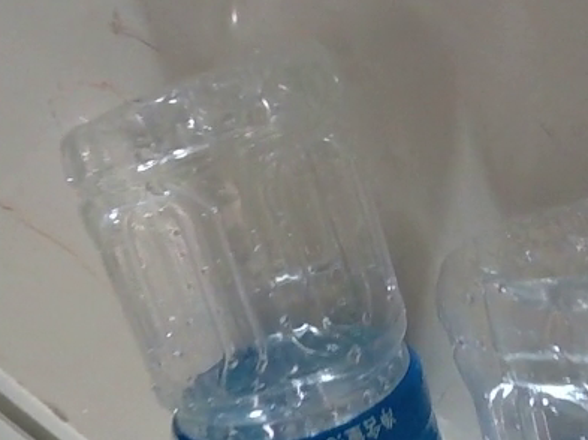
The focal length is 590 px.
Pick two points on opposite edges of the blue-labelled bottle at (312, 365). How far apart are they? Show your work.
Actual size ~ 6.0 cm
Edges: (174, 419), (405, 330)
Apparent size = sqrt((405 - 174)**2 + (419 - 330)**2) = 248 px
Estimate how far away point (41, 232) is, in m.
0.18
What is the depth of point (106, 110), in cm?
16.4
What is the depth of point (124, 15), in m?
0.15
